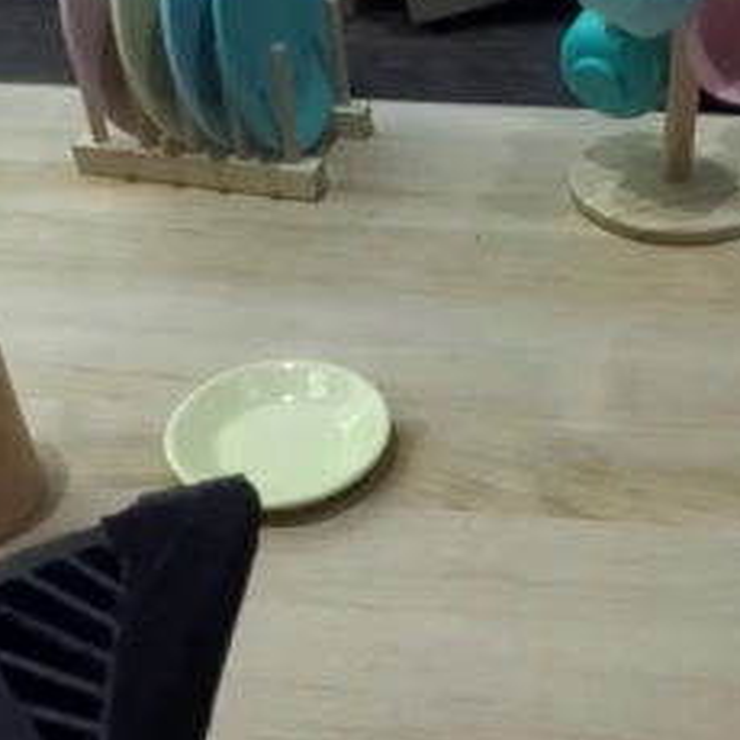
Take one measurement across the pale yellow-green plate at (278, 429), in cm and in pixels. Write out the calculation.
Actual size ≈ 8.1 cm
Opposite edges: (162, 440), (390, 440)
Size in the image = 390 - 162 = 228 px
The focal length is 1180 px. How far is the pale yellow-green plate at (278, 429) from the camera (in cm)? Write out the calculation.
Depth = focal length · actual size / size in the image = 1180 · 8.1 / 228 = 41.9 cm
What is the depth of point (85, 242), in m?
0.54
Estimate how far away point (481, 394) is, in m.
0.45
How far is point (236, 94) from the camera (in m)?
0.53
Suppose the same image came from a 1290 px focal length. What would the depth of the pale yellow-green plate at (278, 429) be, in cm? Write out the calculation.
Depth = focal length · actual size / size in the image = 1290 · 8.1 / 228 = 45.8 cm
